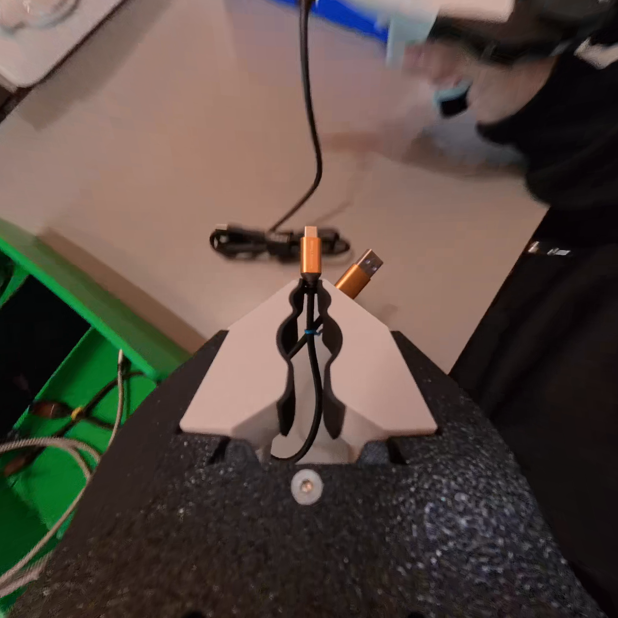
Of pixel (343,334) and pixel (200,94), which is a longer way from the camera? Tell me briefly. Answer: Pixel (200,94), by depth.
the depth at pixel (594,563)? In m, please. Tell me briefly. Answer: Approximately 0.159 m.
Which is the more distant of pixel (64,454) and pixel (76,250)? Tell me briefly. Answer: pixel (76,250)
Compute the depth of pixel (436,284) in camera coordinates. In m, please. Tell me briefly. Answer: I'd estimate 0.241 m.
